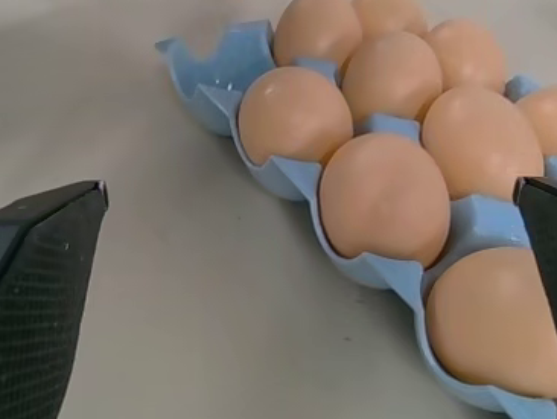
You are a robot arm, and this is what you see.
the egg near (x=385, y=206), width
Answer in cm. Format: JSON
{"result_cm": 4.1}

please estimate depth for the egg near (x=385, y=206)
Answer in cm. Format: JSON
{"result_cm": 18.5}

